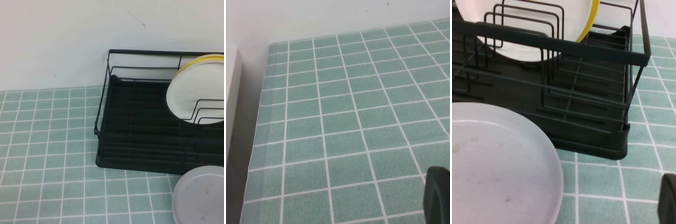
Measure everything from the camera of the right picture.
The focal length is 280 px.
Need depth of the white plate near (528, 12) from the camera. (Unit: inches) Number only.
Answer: 16.3
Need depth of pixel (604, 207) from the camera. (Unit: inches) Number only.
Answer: 10.6
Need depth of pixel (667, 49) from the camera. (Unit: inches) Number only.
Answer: 20.8
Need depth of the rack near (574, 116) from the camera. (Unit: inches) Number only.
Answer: 13.7
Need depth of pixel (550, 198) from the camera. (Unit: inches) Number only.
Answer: 9.9
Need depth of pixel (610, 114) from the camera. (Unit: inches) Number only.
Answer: 14.2
